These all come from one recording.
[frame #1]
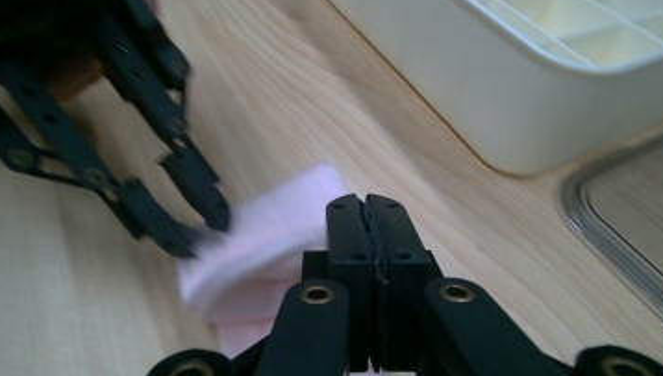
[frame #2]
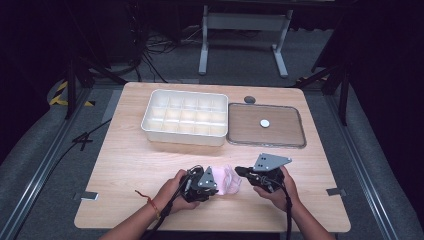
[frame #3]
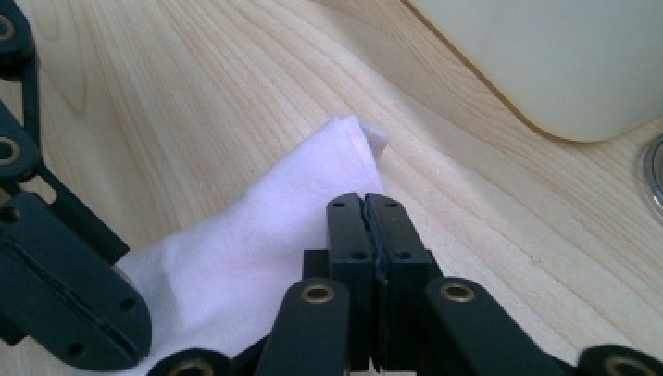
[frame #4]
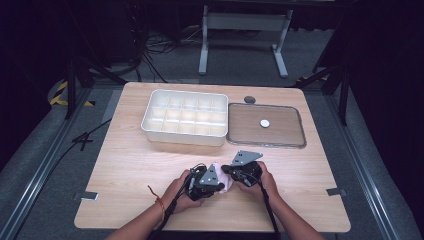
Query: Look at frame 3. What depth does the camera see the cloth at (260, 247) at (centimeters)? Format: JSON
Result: {"answer_cm": 9.7}
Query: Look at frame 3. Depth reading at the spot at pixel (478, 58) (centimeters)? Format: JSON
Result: {"answer_cm": 17.3}
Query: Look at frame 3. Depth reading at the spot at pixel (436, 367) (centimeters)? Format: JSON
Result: {"answer_cm": 6.0}
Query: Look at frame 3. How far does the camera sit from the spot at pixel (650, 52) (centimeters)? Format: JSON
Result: {"answer_cm": 11.8}
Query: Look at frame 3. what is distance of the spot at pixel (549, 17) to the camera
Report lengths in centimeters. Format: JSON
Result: {"answer_cm": 13.5}
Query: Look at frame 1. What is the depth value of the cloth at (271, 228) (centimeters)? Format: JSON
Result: {"answer_cm": 17.2}
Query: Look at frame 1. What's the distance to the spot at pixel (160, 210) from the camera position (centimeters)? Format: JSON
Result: {"answer_cm": 15.5}
